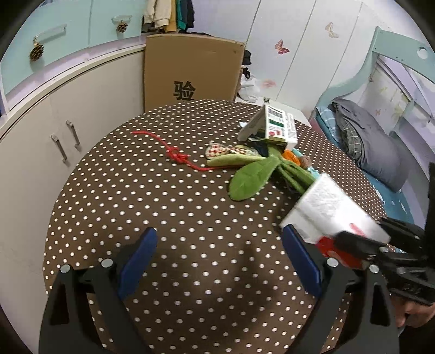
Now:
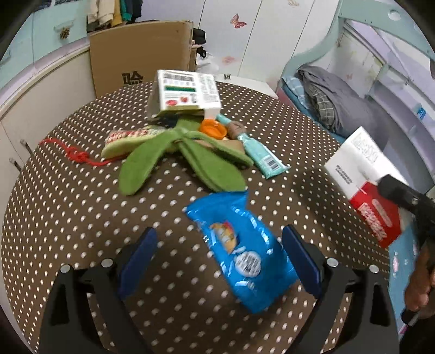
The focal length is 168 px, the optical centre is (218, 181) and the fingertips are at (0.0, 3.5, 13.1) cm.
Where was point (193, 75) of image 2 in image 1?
[282, 112]
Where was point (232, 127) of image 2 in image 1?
[304, 160]
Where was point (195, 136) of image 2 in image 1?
[290, 164]
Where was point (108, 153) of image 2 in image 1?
[215, 162]
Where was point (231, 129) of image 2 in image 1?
[303, 161]
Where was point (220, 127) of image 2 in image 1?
[294, 158]
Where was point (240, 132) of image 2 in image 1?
[309, 165]
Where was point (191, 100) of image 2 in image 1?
[281, 133]
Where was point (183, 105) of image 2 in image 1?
[277, 137]
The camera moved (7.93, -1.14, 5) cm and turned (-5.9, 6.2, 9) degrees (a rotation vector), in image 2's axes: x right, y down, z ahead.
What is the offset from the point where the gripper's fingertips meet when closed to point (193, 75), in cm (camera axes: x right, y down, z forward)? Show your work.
Match in image 1: (282, 112)
Lens distortion: too large to triangulate
Estimated depth ≈ 16.2 cm
Right of the camera ≈ -2.9 cm
Down from the camera ≈ -12.2 cm
Offset = (right, down, depth) - fingertips = (-2.9, -12.2, 16.2) - (0.0, 3.5, 13.1) = (-2.9, -15.7, 3.1) cm
Is that point where the fingertips would close? no
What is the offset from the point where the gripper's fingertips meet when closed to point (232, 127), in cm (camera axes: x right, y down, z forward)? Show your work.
Match in image 1: (304, 160)
Lens distortion: too large to triangulate
Estimated depth ≈ 18.5 cm
Right of the camera ≈ 1.6 cm
Down from the camera ≈ -6.3 cm
Offset = (right, down, depth) - fingertips = (1.6, -6.3, 18.5) - (0.0, 3.5, 13.1) = (1.6, -9.8, 5.4) cm
Is that point where the fingertips would close? no
